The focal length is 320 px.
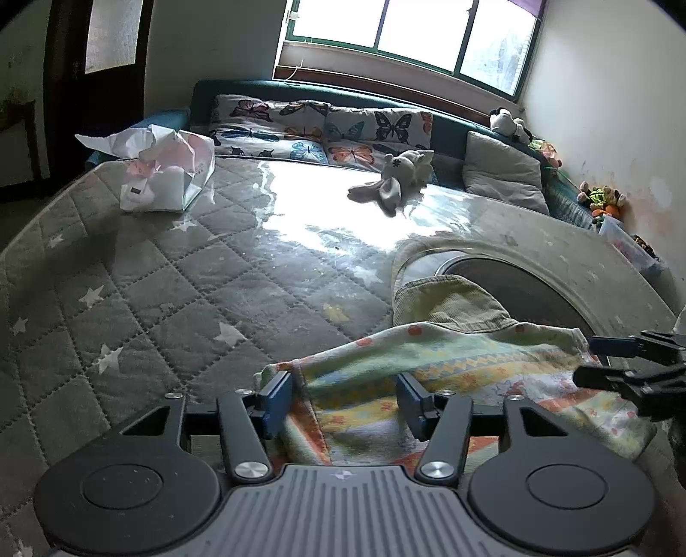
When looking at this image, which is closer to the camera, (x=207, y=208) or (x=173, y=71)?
(x=207, y=208)

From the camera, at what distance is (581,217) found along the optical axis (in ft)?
5.060

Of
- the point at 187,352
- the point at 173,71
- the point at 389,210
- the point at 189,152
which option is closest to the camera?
the point at 187,352

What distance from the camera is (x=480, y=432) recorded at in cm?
9.4

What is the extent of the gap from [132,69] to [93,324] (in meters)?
2.059

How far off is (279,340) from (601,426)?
257 millimetres

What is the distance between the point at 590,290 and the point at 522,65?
294.9 cm

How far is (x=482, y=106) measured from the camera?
217.3cm

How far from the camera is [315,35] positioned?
70.89 inches

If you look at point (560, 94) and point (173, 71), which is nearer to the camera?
point (173, 71)

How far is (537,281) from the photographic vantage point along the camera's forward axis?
367 mm

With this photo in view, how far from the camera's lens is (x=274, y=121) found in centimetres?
139.2

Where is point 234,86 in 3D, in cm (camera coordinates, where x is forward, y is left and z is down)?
(133.2, 59.2, -113.5)

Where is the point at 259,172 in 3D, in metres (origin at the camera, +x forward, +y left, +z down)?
(0.424, 0.125, -0.185)

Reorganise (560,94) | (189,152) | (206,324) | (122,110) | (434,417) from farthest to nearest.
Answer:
(560,94) → (122,110) → (189,152) → (206,324) → (434,417)

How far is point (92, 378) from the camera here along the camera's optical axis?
0.149 m

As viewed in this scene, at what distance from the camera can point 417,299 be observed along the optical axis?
0.249 metres

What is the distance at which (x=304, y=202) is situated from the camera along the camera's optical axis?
37.2 cm

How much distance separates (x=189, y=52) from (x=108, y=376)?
1.917 m

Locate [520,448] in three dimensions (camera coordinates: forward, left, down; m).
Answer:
(0.061, -0.041, 0.035)

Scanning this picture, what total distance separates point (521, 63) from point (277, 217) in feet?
10.385

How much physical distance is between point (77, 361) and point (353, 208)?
33.7 centimetres

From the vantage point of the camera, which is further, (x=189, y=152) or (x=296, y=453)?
(x=189, y=152)
